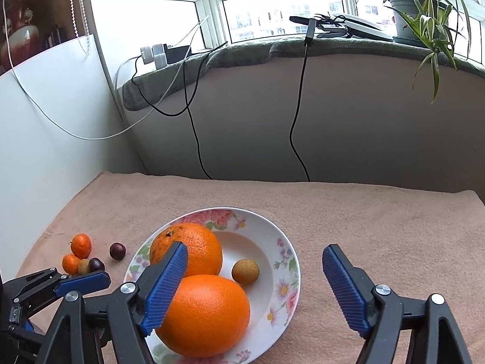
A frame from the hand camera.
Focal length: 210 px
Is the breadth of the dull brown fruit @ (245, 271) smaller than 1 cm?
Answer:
no
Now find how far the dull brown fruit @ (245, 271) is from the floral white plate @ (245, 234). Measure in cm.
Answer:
4.7 cm
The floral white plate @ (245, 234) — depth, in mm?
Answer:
222 mm
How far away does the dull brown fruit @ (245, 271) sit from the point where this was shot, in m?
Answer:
0.184 m
